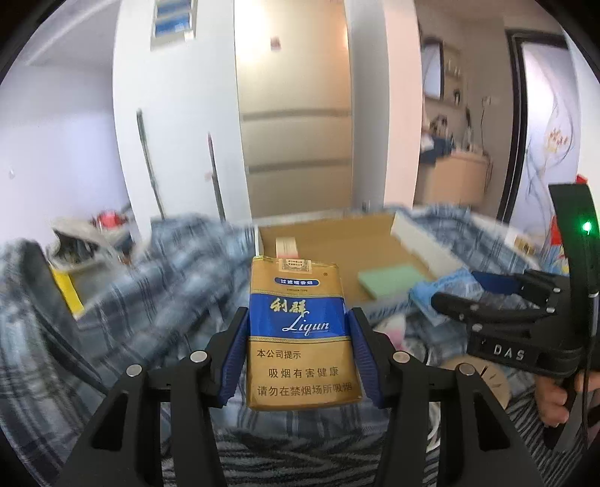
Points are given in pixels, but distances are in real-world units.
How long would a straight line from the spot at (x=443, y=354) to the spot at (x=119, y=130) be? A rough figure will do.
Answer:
74 in.
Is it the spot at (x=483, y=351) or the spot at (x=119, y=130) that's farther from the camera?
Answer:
The spot at (x=119, y=130).
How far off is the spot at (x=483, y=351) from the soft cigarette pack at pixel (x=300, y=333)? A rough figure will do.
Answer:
4 in.
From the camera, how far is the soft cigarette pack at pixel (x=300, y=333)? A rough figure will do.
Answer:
4 in.
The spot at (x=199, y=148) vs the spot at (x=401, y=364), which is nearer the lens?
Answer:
The spot at (x=401, y=364).
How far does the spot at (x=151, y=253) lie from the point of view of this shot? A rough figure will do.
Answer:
11 in.
